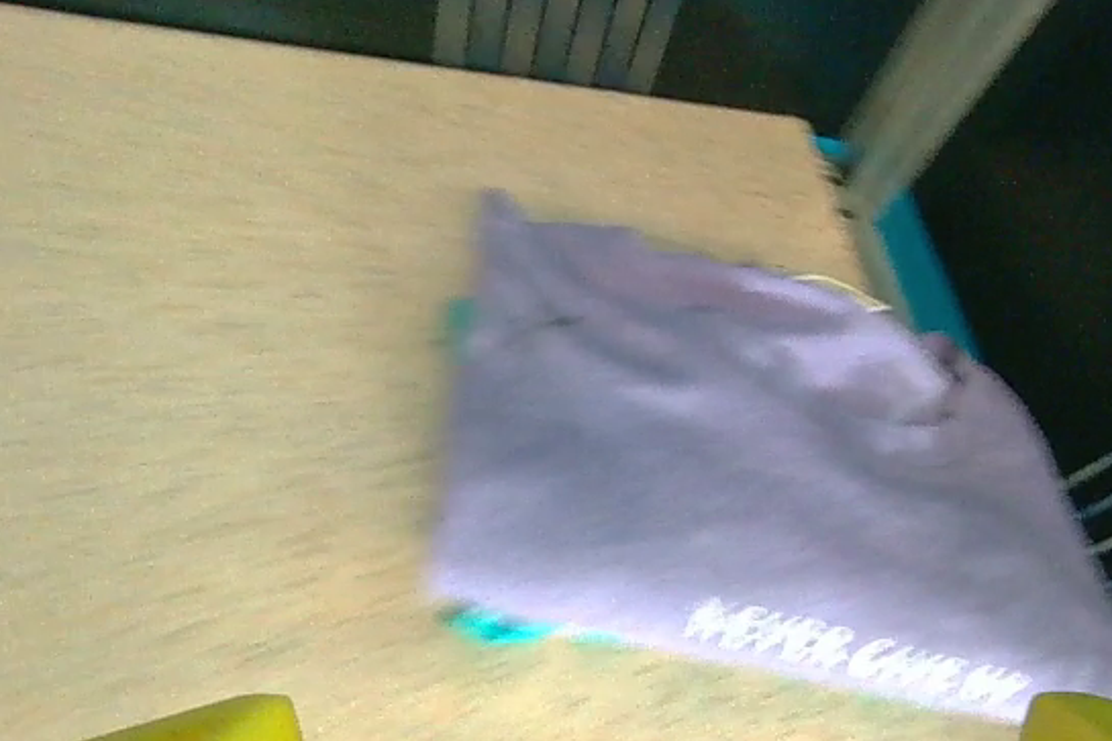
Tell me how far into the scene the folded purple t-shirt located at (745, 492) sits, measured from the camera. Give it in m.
The folded purple t-shirt located at (745, 492) sits about 0.260m away.

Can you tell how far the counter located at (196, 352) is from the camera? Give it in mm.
It's 317mm away.

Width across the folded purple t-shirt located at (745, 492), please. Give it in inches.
Close to 5.6in.

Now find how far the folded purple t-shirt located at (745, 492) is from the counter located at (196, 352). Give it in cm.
About 22.6cm, straight-line.

